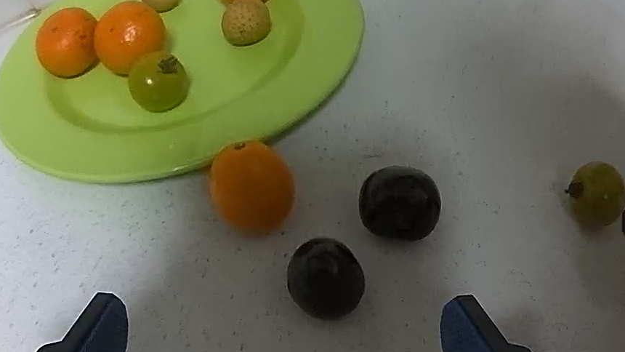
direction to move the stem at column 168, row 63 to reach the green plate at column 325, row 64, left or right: right
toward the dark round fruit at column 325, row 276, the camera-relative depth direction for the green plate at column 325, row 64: closer
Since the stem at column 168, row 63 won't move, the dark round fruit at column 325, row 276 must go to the left in the image to meet it.
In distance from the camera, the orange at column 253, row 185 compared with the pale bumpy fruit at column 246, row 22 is closer.
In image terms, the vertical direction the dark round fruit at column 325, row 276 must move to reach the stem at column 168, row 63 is up.
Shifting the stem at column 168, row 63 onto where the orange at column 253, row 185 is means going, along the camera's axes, 0.043 m right, 0.056 m down and 0.044 m back.
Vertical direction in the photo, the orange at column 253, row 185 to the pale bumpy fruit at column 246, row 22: up.
